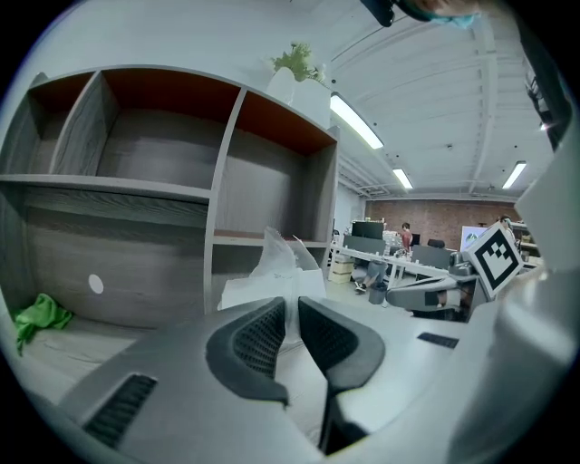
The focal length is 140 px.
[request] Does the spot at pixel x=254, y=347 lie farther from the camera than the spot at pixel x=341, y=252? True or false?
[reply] False.
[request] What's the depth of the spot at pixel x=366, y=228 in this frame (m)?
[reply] 2.16
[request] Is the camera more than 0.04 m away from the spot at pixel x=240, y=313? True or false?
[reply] True.
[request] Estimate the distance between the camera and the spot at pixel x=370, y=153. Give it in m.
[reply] 2.43
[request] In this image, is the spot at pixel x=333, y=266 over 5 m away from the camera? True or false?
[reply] False.
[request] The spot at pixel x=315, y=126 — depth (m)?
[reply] 0.26
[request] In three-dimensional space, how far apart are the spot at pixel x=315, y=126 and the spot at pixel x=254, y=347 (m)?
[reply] 0.37
